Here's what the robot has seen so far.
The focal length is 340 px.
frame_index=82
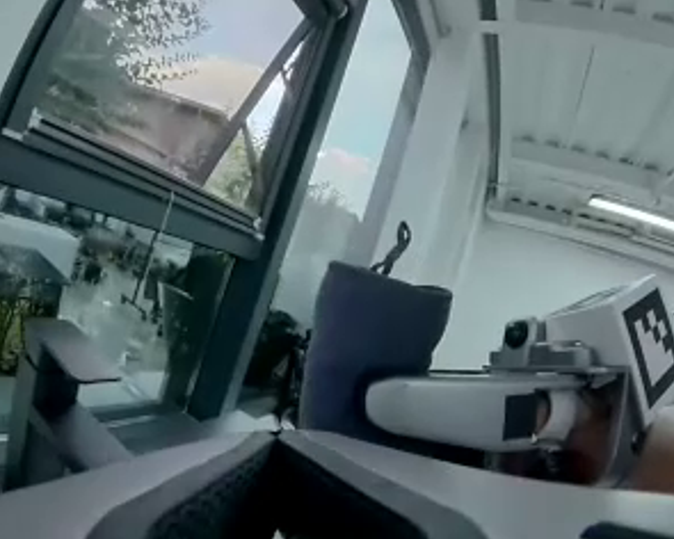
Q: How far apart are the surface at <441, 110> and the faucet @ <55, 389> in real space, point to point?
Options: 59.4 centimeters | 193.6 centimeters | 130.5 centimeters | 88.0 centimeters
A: 193.6 centimeters
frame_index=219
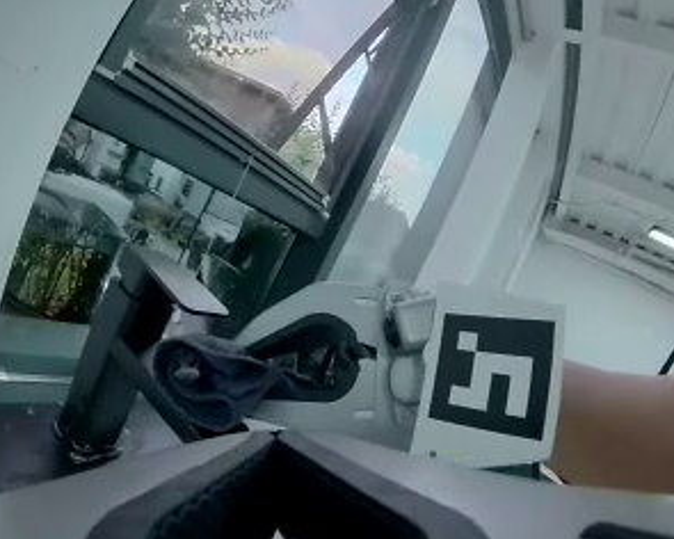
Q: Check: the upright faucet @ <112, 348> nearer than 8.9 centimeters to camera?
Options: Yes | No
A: No
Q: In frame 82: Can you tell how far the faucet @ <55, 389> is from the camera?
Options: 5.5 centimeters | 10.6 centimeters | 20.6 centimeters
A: 20.6 centimeters
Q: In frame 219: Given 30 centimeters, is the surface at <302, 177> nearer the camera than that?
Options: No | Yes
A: No
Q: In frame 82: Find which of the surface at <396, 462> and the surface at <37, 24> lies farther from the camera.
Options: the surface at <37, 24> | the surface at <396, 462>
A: the surface at <37, 24>
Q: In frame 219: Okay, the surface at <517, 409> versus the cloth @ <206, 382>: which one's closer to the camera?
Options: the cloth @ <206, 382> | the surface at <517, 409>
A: the surface at <517, 409>
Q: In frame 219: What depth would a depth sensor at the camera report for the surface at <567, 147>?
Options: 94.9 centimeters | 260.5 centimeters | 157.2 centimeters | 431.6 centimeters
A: 260.5 centimeters
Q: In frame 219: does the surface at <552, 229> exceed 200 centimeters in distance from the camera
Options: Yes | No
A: Yes
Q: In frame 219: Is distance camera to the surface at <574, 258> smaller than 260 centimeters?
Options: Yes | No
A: No
